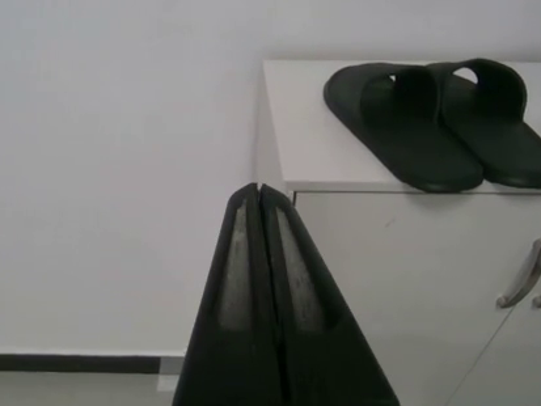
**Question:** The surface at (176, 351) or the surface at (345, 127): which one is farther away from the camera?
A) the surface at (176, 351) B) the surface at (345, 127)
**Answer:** A

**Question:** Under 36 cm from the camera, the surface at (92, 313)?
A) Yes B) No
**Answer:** B

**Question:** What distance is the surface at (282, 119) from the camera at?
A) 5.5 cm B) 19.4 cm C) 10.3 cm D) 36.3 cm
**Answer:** D

